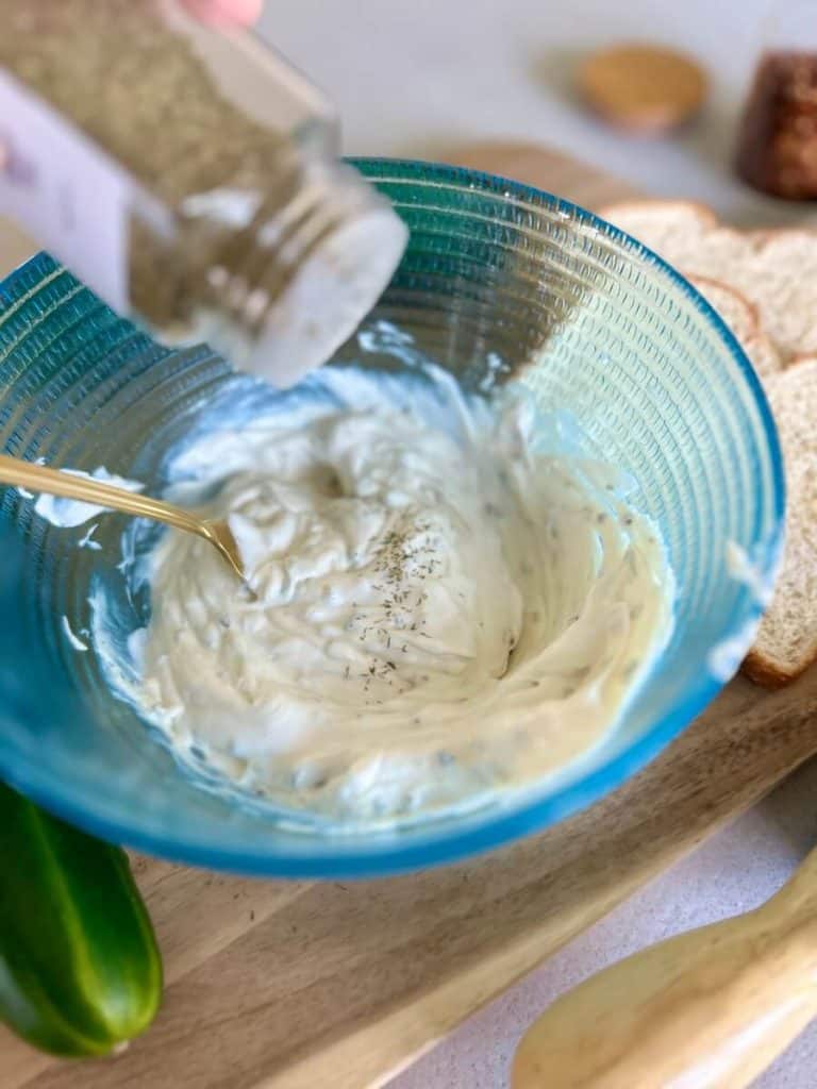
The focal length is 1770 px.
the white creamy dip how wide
~14.2 cm

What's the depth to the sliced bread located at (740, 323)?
~51.6 cm

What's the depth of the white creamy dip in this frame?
~44.0 cm

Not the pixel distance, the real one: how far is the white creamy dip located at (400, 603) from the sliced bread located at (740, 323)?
~14.8 cm

